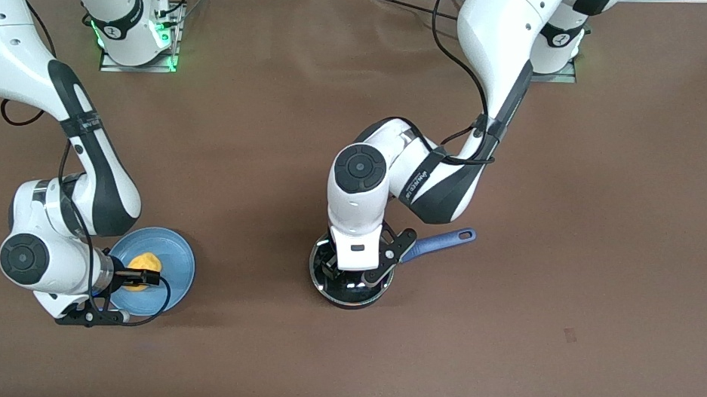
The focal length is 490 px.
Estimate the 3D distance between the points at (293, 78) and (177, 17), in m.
0.366
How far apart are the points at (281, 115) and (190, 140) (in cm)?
23.0
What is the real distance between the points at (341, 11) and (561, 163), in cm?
68.6
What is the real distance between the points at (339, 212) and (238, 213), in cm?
49.7
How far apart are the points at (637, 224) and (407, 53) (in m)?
0.687
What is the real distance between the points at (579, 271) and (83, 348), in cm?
108.0
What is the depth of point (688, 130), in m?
1.203
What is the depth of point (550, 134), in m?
1.198
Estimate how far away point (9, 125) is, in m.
1.204
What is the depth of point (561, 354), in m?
1.028
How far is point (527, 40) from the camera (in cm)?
64.2
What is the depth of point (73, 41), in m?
1.283
